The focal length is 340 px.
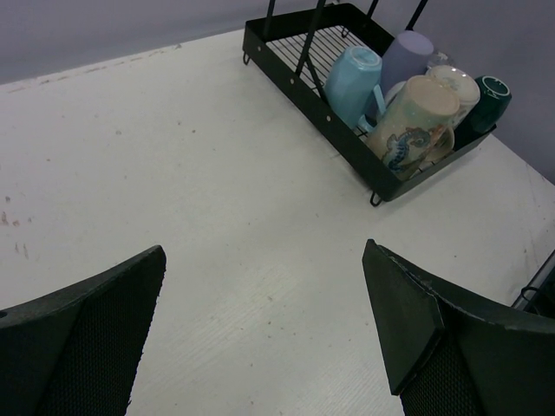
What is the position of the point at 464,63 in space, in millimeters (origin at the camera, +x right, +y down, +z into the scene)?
(395, -320, 727)

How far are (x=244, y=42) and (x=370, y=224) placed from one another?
403 millimetres

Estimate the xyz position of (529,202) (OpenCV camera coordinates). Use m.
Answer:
(0.449, -0.015, 0.609)

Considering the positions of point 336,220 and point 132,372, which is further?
point 336,220

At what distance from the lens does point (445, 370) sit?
3.34 inches

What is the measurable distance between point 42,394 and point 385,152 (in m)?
0.46

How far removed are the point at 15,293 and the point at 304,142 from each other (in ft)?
1.42

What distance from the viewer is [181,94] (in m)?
0.56

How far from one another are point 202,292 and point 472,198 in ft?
1.56

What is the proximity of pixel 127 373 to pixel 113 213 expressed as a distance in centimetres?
36.0

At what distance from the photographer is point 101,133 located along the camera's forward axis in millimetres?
486

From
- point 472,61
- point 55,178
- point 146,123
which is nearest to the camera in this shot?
point 55,178

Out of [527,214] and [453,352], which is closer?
[453,352]

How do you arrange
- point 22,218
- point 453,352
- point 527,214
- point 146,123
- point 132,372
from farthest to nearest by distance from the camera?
point 527,214
point 146,123
point 22,218
point 132,372
point 453,352

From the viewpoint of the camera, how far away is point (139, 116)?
20.38 inches

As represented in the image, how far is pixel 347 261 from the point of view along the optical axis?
462 mm

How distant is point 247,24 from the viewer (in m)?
0.59

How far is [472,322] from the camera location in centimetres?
7.4

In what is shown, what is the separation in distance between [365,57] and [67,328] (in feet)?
1.68

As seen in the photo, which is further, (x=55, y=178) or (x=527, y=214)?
(x=527, y=214)

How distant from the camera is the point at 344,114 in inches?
21.01

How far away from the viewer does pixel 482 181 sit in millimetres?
610

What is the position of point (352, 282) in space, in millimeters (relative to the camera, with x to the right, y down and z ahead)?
(92, 96, 447)
